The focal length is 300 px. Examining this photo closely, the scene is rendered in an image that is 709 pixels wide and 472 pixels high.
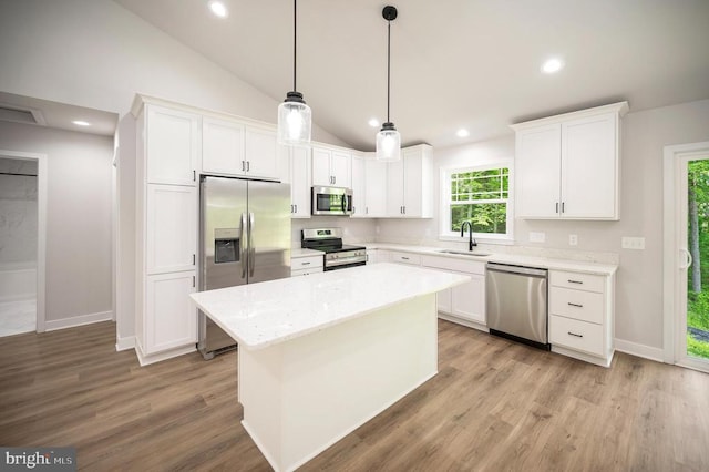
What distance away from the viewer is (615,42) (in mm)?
2346

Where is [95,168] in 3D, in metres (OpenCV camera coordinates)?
(-3.49, -0.90, 4.02)

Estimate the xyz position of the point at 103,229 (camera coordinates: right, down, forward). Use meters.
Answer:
(-3.45, -0.08, 4.10)

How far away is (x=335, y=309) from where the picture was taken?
158 cm

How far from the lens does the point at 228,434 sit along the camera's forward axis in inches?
76.3

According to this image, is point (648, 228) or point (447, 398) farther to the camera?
point (648, 228)

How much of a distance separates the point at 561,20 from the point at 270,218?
10.3 ft

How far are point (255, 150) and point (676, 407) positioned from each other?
173 inches

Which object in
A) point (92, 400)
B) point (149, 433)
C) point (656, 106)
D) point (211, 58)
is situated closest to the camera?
point (149, 433)

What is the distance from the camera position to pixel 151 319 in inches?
113

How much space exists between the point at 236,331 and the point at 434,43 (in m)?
2.94

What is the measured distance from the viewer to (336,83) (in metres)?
3.74

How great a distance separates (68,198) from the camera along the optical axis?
3.84 meters

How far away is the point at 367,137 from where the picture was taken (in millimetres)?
4844

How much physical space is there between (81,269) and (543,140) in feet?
19.5

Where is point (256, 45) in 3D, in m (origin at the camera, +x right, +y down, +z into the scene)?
(-1.10, -2.13, 3.34)

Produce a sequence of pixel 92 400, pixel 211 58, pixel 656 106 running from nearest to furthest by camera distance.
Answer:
pixel 92 400 < pixel 656 106 < pixel 211 58

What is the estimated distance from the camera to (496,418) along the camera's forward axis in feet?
6.94

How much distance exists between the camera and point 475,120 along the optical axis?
12.3 ft

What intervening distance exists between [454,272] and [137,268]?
3.67m

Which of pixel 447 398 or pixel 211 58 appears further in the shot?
pixel 211 58

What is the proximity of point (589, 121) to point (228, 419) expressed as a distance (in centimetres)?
416

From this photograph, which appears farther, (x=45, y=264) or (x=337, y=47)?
(x=45, y=264)
